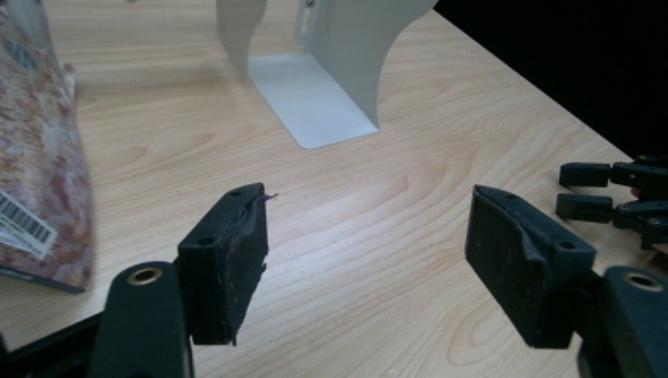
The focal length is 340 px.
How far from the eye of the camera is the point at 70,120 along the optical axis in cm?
23.1

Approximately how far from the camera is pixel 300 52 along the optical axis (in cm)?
37.5

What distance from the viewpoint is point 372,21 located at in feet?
0.959

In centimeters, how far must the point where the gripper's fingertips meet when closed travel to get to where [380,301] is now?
12.1

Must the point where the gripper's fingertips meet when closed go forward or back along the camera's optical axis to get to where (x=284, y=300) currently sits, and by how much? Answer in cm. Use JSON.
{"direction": "forward", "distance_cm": 8.6}

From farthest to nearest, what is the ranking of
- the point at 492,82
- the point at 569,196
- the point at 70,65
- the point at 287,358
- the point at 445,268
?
the point at 492,82 > the point at 569,196 > the point at 70,65 > the point at 445,268 > the point at 287,358

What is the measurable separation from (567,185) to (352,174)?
0.231 meters

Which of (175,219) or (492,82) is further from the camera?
(492,82)

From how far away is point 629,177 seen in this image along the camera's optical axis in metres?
0.314

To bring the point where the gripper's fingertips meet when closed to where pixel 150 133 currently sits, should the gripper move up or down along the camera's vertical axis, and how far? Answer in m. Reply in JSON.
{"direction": "up", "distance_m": 0.048}

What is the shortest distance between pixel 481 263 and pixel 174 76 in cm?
29.9

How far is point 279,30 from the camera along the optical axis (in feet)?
1.304

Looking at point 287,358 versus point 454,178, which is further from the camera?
point 454,178

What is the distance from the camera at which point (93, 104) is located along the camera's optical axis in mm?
255

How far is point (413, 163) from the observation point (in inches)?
12.12

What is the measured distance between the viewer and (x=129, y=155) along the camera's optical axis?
23.5 cm

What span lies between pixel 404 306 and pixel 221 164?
0.527 ft

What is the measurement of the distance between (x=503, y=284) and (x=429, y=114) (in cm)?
31.2

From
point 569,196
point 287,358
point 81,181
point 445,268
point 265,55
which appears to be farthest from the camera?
point 265,55

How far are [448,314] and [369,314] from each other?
0.178ft

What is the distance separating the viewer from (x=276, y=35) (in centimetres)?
38.9

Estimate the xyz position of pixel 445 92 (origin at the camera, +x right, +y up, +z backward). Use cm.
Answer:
(13.5, 11.7, -40.9)

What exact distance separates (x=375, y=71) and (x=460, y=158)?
4.61 inches

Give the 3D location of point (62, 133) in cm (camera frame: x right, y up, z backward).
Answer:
(-17.2, 3.6, -21.5)

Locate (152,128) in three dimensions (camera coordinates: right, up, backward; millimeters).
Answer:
(-136, 46, -255)

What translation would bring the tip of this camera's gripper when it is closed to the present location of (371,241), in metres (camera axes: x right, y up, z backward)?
(0.016, -0.030, -0.128)

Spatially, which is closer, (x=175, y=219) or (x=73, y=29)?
(x=175, y=219)
